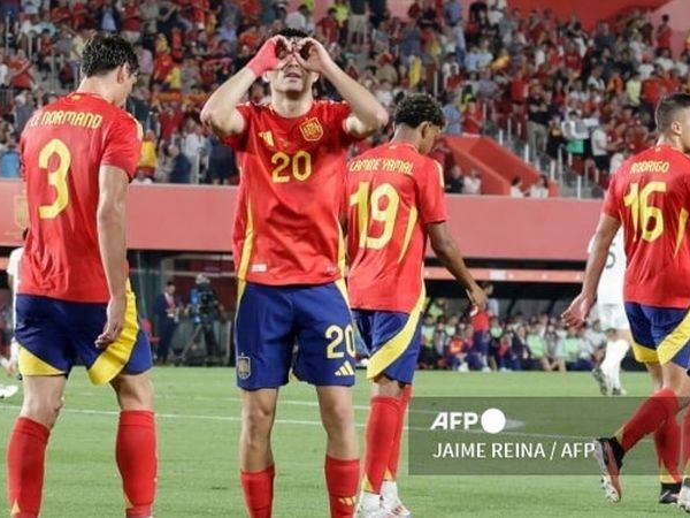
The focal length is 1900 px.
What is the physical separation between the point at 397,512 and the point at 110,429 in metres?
6.66

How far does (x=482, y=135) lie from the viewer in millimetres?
41412

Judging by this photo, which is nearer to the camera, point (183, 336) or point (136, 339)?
point (136, 339)

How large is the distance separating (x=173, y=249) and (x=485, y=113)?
999 cm

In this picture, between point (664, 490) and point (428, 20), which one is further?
point (428, 20)

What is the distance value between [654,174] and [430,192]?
1.51 meters

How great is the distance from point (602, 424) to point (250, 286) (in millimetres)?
11056

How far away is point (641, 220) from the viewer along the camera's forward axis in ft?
39.1

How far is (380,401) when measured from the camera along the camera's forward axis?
35.7 ft

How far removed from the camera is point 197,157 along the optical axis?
119 ft

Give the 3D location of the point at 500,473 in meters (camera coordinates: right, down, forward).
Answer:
(1.10, 1.51, 13.40)

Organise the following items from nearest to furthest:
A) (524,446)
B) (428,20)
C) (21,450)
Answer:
1. (21,450)
2. (524,446)
3. (428,20)

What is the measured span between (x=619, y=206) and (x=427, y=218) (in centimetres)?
141

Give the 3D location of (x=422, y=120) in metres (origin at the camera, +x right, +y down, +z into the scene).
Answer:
(0.47, -0.84, 11.50)

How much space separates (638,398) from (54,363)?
16.6 meters

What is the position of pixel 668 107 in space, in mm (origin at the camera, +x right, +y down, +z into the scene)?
(2041, -954, 11966)

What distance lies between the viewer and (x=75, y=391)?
2245 centimetres

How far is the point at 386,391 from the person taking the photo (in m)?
11.0

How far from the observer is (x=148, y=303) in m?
35.7

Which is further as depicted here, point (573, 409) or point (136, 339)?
point (573, 409)

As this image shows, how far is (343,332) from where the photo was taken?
878 centimetres

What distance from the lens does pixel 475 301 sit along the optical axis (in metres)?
10.9

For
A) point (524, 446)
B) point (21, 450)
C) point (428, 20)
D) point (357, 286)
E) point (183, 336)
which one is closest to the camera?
point (21, 450)
